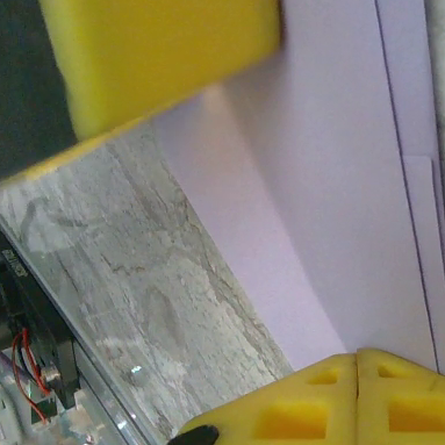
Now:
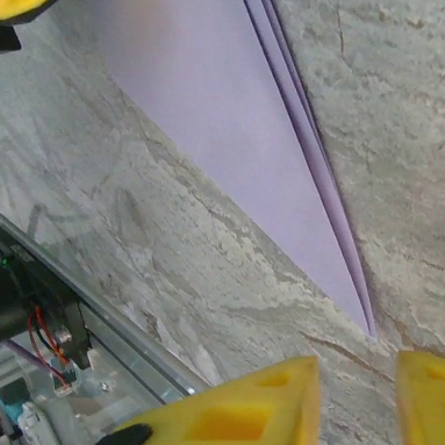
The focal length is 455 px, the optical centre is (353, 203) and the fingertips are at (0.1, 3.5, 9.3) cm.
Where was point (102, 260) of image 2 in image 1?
[114, 332]
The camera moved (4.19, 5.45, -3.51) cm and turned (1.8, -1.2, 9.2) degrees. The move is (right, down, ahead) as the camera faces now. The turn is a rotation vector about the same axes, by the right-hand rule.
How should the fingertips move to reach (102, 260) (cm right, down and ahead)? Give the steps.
Same point in image 1: (114, 332)
Lens distortion: small
Corrected for the turn = (114, 332) rotated by (-1.8, 1.2, -9.2) degrees = (148, 382)
Shift in y = 382 − 260 = 122 px
Pixels from centre = 382 − 203 = 179 px
Depth = (focal length × move down − pixels from centre × move ahead) / shift = (455 × 5.45 − 179 × (-3.51)) / 122 = (2479.75 − (-628.29)) / 122 = 3108.04 / 122 = 25.5 cm
Right of the camera = (x − centre x) × depth / focal length = (102 − 353) × 25.5 / 455 = -14.1 cm
Down from the camera = (y − centre y) × depth / focal length = (260 − 203) × 25.5 / 455 = 3.2 cm
Offset = (right, down, depth) − fingertips = (-14.1, 3.2, 25.5) − (0.1, 3.5, 9.3) = (-14.2, -0.3, 16.2) cm
Between the fingers? no
